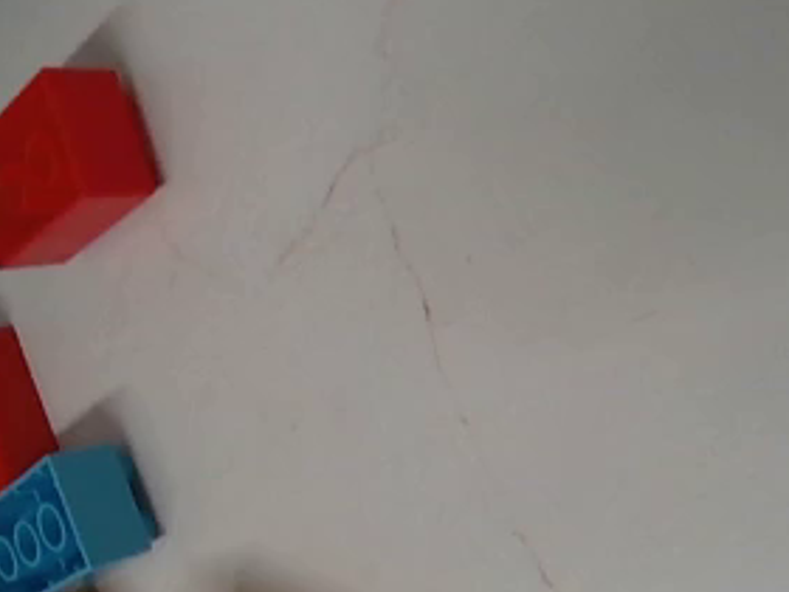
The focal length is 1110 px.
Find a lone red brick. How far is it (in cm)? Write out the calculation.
Location: (63, 162)
Endpoints: (33, 81), (88, 244)
Size in pixels = √((88 − 33)² + (244 − 81)²) = 172 px
Actual size ≈ 4.1 cm
Depth = focal length × actual size / size in pixels = 1110 × 4.1 / 172 = 26.5 cm
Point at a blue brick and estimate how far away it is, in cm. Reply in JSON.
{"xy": [57, 528], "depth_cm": 29.7}
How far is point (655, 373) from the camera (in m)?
0.188
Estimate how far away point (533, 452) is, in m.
0.208
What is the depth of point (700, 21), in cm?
17.0
